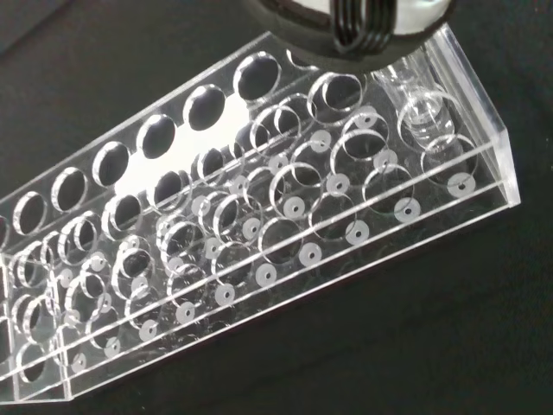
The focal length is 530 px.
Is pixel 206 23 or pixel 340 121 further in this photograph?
pixel 206 23

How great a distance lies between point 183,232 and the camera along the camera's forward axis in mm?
276

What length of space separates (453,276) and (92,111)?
0.244 m

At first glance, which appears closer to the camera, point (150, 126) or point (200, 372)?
point (200, 372)

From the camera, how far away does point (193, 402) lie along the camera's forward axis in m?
0.254

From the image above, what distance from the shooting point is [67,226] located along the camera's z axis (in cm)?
31.7

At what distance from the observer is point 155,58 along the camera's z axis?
0.326 metres

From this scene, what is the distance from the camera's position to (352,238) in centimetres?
23.5

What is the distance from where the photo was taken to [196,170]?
0.281 meters

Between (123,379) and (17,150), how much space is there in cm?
18.5

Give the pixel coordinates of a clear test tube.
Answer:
(416, 96)

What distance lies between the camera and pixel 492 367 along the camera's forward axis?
20.1 cm

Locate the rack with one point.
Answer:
[258, 224]

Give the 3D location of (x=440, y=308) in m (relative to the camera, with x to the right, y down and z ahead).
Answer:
(0.065, 0.040, 0.215)

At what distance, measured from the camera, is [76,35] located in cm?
36.7

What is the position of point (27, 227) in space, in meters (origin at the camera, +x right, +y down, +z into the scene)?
(-0.161, 0.012, 0.340)

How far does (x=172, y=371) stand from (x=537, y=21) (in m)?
0.232

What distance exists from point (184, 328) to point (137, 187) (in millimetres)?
85

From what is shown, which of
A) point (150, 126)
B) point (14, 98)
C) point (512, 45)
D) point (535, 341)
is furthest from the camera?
point (14, 98)
